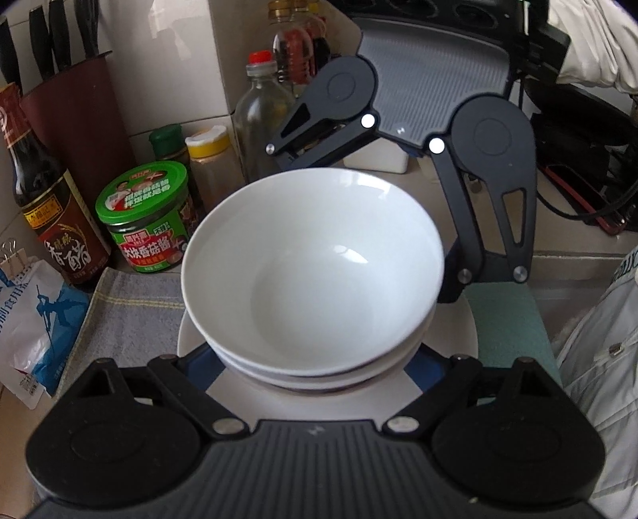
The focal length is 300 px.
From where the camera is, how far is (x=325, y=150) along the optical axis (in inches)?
6.25

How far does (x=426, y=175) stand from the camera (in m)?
0.372

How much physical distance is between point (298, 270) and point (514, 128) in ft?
0.419

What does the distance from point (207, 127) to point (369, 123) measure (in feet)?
0.799

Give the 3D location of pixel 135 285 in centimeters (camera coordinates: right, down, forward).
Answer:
(-18.3, 1.9, 26.3)

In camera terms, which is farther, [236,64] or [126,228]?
[236,64]

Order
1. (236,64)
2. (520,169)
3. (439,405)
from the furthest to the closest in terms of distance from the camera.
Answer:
(236,64) > (520,169) > (439,405)

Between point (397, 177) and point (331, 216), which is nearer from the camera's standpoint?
point (331, 216)

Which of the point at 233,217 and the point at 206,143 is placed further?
the point at 206,143

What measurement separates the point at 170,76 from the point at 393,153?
0.955ft

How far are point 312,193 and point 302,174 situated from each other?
0.41 inches

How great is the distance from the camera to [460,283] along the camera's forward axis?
132mm

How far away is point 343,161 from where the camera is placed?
15.26 inches

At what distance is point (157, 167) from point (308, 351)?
27.1 cm

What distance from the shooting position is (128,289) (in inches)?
10.23

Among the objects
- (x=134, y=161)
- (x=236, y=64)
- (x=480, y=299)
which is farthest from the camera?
(x=134, y=161)

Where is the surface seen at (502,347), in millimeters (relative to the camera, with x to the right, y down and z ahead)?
(143, 62, 187)

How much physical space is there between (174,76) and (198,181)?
5.30 inches

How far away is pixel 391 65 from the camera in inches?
4.89

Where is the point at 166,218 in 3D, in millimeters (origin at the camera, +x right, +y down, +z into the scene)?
(-138, -45, 248)

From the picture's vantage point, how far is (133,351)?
211 millimetres

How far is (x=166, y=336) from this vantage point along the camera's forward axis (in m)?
0.222

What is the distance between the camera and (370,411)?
0.157m
